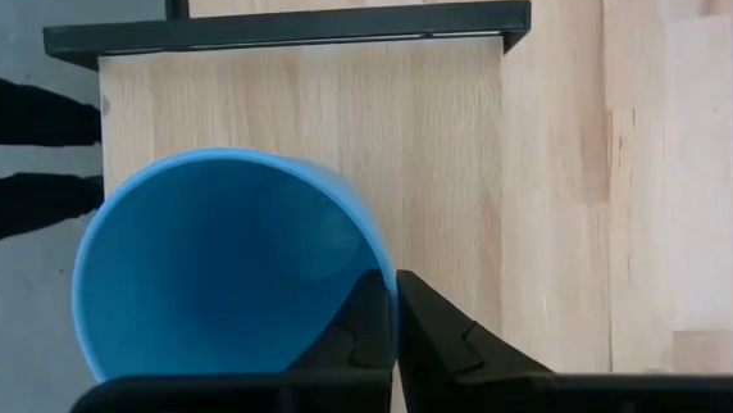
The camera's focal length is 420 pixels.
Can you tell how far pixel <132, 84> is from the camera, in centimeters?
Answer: 20.5
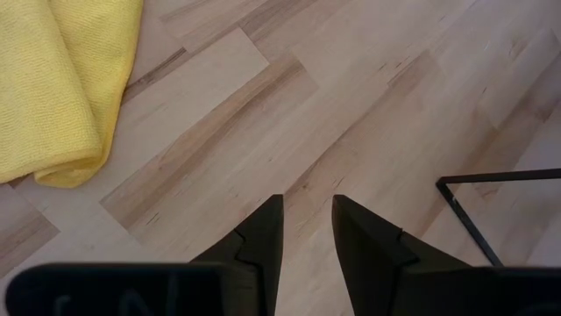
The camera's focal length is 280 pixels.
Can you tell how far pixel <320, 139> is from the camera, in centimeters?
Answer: 26.9
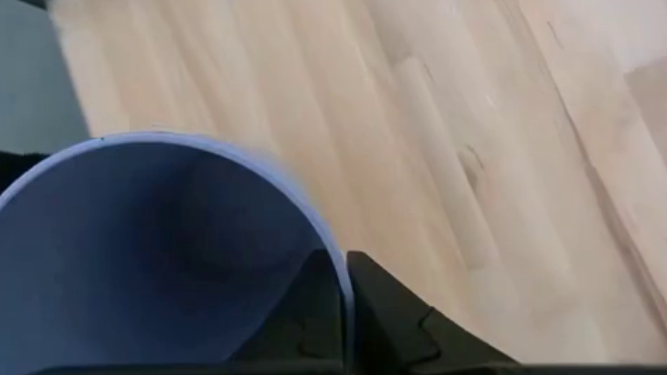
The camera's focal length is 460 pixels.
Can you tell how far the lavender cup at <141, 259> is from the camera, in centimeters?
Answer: 14.9
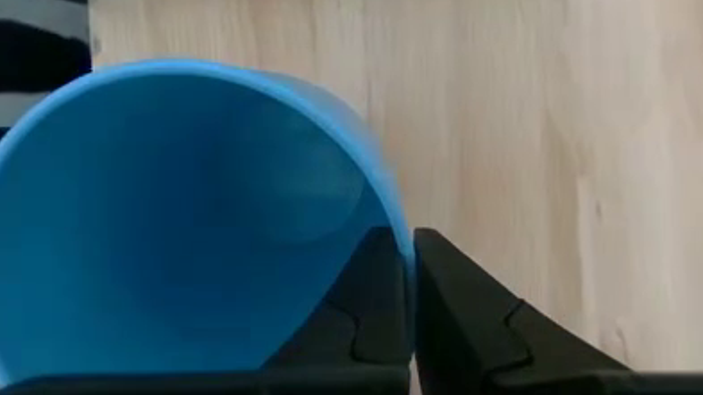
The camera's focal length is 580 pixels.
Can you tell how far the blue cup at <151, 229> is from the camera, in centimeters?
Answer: 14.8
